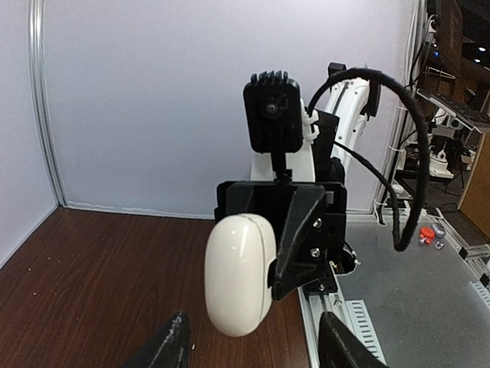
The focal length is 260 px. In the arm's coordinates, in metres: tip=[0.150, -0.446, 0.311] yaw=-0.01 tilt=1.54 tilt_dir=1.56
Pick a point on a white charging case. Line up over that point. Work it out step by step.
White charging case: at (240, 251)
Spot straight below the gripper: (254, 325)
Offset right in the image ≈ -0.006 m
Offset up in the image ≈ 0.013 m
Image right, in the arm's axes = (cos(yaw), sin(yaw)) = (cos(-0.01), sin(-0.01)) = (1.000, -0.010)
Image up, in the arm's axes = (-sin(yaw), cos(yaw)) = (0.010, 1.000)
Move = offset right · image right + offset up · image up = -0.006 · (1.000, -0.010) + 0.013 · (0.010, 1.000) = (-0.006, 0.013) m
New position = tip + move = (0.150, -0.446) + (-0.006, 0.013) = (0.144, -0.433) m
Distance to move = √((-0.006)² + 0.013²) = 0.014 m
Lined up before moving (within 0.02 m)? 0.014 < 0.02, so yes
